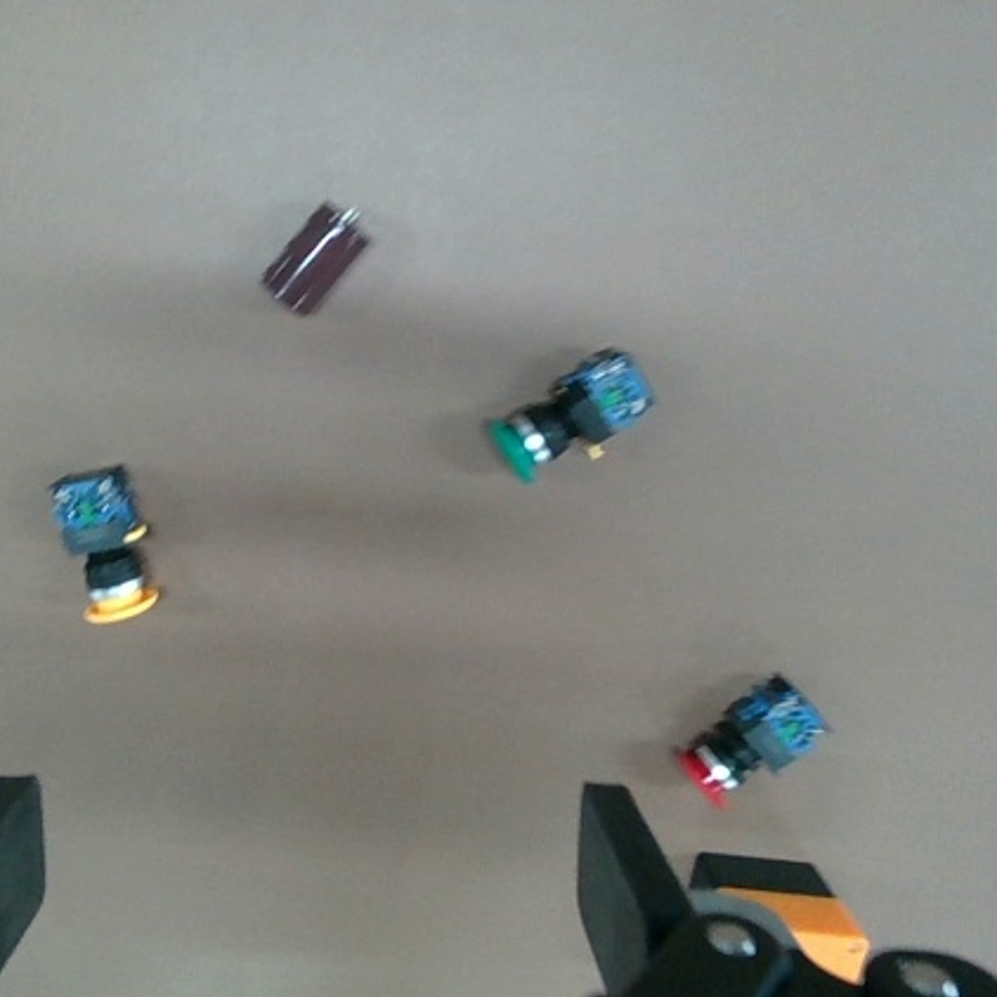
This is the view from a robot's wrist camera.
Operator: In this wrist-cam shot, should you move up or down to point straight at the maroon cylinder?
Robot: up
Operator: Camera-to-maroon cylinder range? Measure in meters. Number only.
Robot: 0.441
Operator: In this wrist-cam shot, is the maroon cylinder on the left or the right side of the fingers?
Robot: left
